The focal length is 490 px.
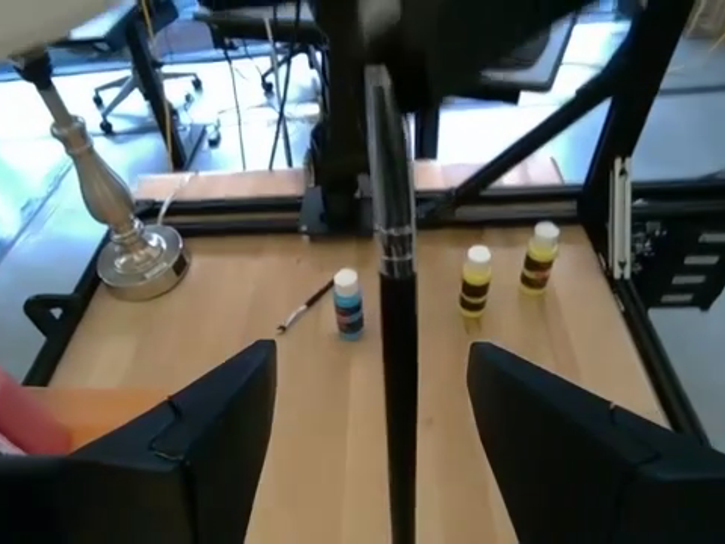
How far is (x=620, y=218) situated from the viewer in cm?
66.5

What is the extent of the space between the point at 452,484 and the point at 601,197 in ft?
1.458

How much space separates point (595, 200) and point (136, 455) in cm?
74.6

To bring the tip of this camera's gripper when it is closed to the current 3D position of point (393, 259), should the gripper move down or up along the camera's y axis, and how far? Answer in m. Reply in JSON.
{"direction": "up", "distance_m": 0.022}

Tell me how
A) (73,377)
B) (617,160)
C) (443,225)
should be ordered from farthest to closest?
(443,225), (617,160), (73,377)

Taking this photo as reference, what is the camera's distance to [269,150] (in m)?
2.447

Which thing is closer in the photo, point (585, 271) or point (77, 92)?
point (585, 271)

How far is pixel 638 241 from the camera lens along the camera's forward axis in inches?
29.82

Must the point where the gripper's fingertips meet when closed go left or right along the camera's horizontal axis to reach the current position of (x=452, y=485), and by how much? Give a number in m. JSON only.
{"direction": "right", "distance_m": 0.086}

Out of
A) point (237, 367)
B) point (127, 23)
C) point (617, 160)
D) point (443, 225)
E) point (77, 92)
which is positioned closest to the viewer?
point (237, 367)

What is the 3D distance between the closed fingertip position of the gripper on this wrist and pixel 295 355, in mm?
505

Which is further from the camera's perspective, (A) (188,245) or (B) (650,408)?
(A) (188,245)

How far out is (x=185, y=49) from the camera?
3.147 metres

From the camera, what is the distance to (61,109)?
0.522 meters

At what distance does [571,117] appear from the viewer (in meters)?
0.624

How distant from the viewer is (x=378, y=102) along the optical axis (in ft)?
0.219

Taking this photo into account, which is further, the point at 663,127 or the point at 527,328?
the point at 663,127

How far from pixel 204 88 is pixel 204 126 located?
47.6 centimetres

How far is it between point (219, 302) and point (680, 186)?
0.684m

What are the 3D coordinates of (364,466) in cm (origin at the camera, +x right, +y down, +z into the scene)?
(0.2, 20.0, 50.1)

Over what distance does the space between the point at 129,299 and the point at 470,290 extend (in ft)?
1.538

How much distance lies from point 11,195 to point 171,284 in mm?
2285

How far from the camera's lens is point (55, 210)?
88.26 inches

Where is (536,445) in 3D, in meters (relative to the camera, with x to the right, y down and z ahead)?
(0.027, 0.027, 0.079)

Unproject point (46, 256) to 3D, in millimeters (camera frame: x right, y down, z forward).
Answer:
(-1380, -70, 2021)

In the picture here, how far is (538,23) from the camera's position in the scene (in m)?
0.085

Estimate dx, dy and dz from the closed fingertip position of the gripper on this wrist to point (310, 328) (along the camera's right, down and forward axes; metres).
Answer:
(-0.070, 0.053, 0.517)
